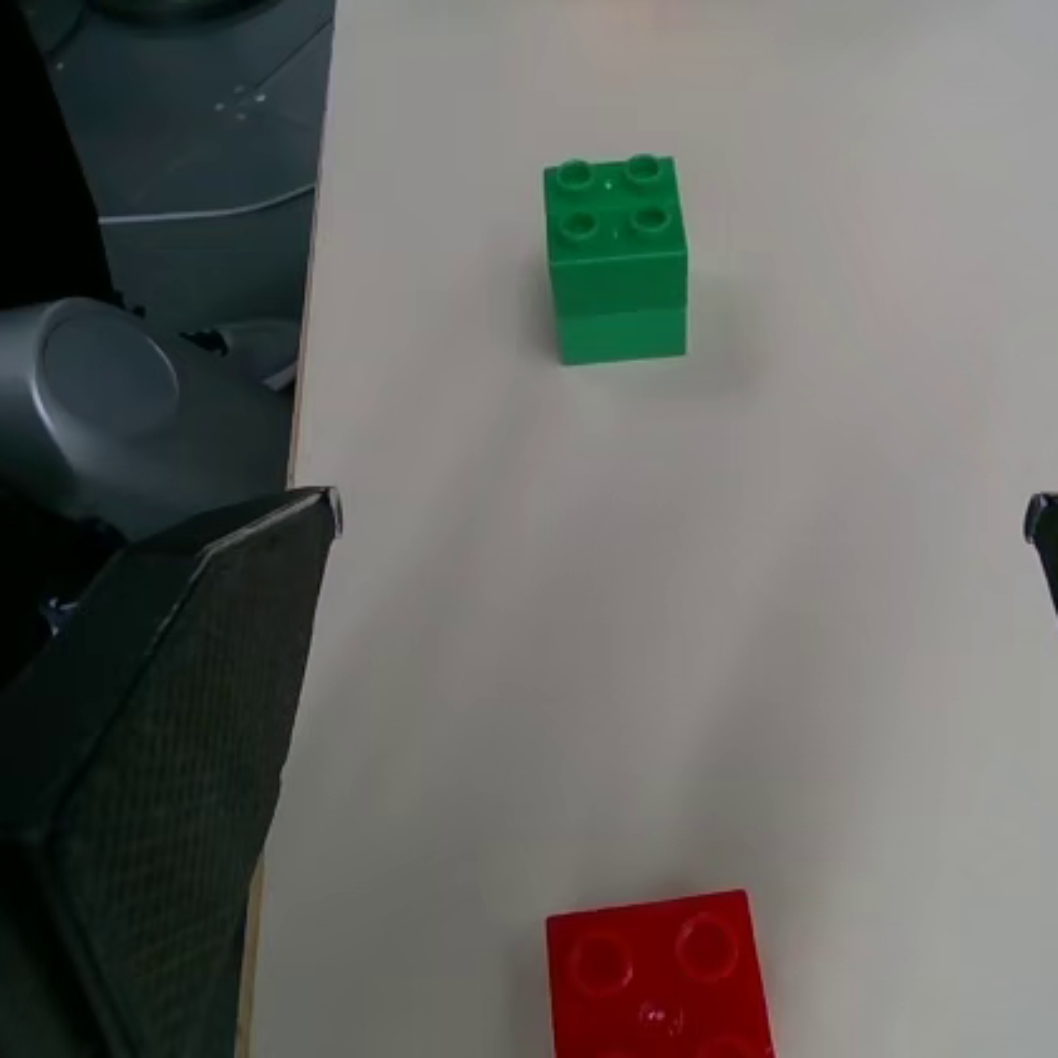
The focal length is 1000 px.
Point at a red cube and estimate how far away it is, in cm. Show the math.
Location: (661, 978)
Endpoints: (550, 994), (759, 973)
Apparent span = √((759 − 550)² + (994 − 973)²) = 210 px
True span ≈ 2.8 cm
Depth = focal length × true span ÷ apparent span = 1000 × 2.8 ÷ 210 = 13.3 cm
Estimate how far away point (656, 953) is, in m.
0.137
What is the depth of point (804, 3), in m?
0.310
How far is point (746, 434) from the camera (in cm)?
22.3
